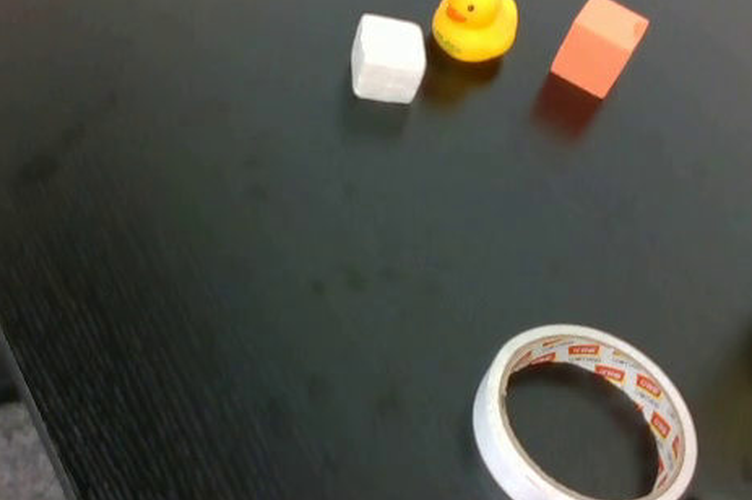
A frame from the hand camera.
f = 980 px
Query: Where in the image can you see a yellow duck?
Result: <473, 17>
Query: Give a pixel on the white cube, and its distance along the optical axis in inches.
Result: <388, 56>, 19 in
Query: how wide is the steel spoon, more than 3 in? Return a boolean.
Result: not in frame
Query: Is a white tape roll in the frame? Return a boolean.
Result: true
